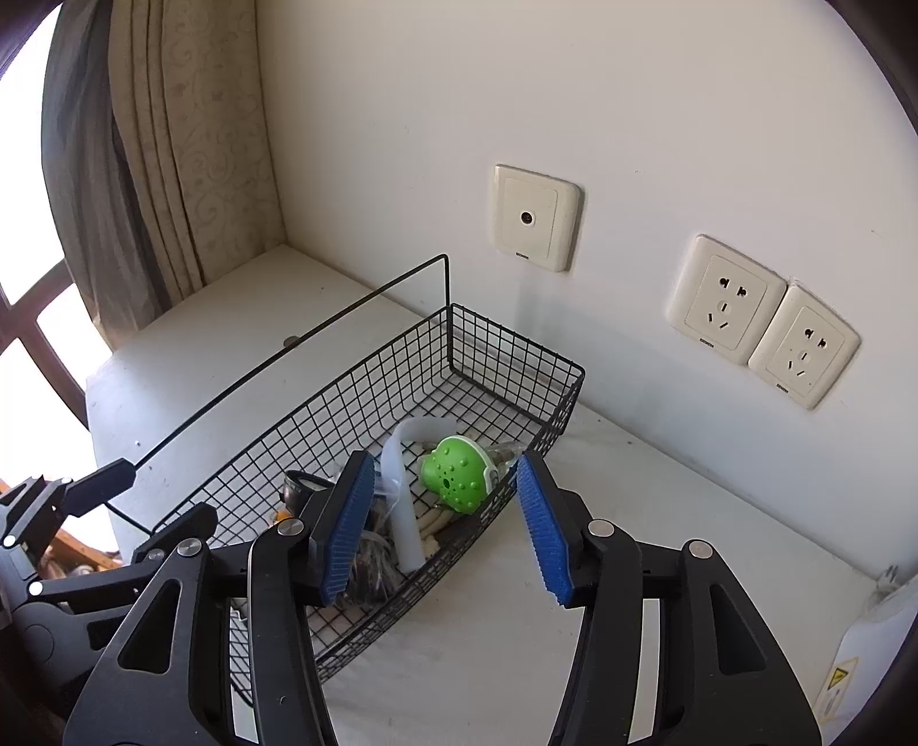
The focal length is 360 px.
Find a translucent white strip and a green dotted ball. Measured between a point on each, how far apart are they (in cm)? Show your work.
Translucent white strip: at (401, 511), depth: about 25.9 cm
Green dotted ball: at (455, 474), depth: about 25.6 cm
Difference across the image: about 5.2 cm
Depth difference = 25.9 - 25.6 = 0.3 cm
Straight-line distance = sqrt(difference across the image^2 + depth difference^2) = sqrt(5.2^2 + 0.3^2) = 5.2 cm
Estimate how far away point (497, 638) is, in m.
0.21
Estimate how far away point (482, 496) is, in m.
0.25
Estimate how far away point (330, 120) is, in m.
0.37
